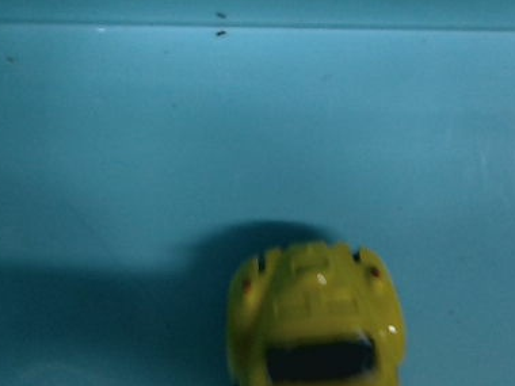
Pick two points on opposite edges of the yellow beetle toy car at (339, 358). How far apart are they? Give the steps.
Real size: about 4.1 cm
Edges: (228, 358), (401, 358)
Apparent size = 401 - 228 = 173 px
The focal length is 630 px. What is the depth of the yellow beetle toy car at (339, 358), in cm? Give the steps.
Depth = focal length * real size / apparent size = 630 * 4.1 / 173 = 14.9 cm
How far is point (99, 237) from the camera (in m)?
0.180
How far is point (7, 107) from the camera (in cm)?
17.6
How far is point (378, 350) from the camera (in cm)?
14.4
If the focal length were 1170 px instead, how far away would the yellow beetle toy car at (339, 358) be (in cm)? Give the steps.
Depth = focal length * real size / apparent size = 1170 * 4.1 / 173 = 27.7 cm
